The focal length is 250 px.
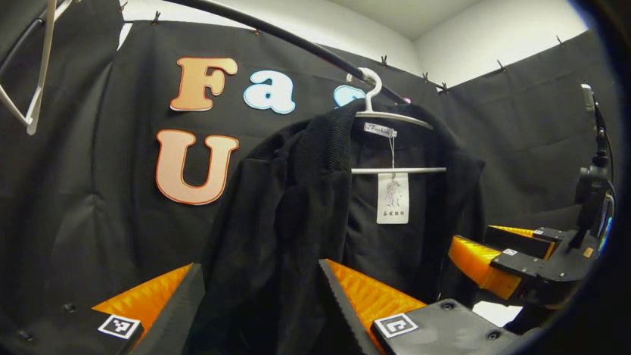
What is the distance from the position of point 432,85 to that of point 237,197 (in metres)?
1.547

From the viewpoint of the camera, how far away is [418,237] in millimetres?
332

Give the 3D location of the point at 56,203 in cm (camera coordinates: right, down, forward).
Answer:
(-80.3, 13.3, 43.0)

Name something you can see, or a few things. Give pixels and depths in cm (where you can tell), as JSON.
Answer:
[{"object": "white hanger", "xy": [394, 118]}, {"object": "black rail", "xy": [235, 13], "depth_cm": 21.7}, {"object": "black jacket", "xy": [290, 243], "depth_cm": 32.2}, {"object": "paper tag", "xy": [393, 198], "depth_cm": 35.2}, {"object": "empty hanger", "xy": [15, 31]}]

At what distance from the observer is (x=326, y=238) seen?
316mm

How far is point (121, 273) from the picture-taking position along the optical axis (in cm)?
69.9

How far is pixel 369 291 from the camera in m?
0.114

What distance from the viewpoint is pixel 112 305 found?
2.65 inches

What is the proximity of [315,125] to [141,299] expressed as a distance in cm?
32.0

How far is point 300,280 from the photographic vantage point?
305mm

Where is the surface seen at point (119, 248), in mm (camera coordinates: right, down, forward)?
(-767, 365, 708)

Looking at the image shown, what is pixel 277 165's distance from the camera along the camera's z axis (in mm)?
326

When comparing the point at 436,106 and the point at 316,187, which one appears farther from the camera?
the point at 436,106

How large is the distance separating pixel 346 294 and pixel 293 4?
2.294 metres

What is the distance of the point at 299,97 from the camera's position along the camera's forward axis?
1.015 meters

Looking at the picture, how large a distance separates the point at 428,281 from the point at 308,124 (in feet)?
1.067

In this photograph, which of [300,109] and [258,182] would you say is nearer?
[258,182]

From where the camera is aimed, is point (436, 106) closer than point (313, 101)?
No
